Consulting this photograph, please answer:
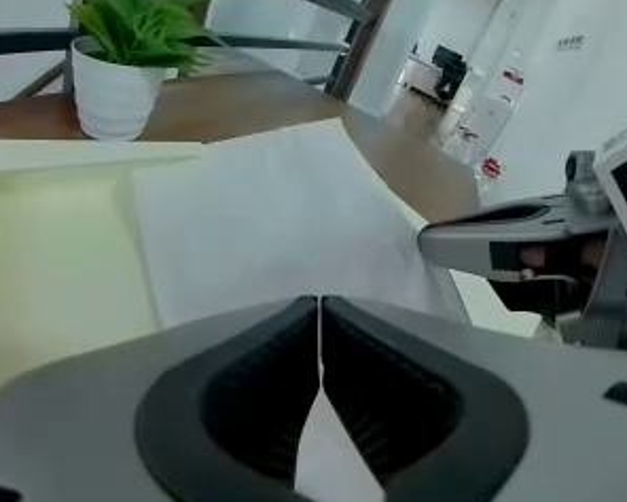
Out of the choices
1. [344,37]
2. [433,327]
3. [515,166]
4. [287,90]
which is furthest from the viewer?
[515,166]

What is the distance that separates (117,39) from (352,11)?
1.263 meters

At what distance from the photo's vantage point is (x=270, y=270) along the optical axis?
22.6cm

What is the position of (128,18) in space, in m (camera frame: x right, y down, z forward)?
(-0.178, -0.204, 0.219)

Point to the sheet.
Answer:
[257,221]

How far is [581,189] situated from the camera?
15.9 cm

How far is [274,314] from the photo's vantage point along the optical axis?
102 millimetres

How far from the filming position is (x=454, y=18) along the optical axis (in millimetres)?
3299

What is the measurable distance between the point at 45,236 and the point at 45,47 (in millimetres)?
342

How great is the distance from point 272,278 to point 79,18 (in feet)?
0.923

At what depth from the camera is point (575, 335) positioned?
188mm

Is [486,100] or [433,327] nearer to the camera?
[433,327]

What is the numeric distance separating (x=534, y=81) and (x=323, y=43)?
2.007 m

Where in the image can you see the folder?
(24, 265)

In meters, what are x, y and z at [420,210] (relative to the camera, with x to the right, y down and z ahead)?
(0.156, -0.054, 0.457)

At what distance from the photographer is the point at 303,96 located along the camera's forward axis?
2.251 feet

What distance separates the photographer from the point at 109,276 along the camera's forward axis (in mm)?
210

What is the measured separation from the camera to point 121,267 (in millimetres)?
218

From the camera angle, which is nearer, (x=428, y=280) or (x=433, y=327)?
(x=433, y=327)
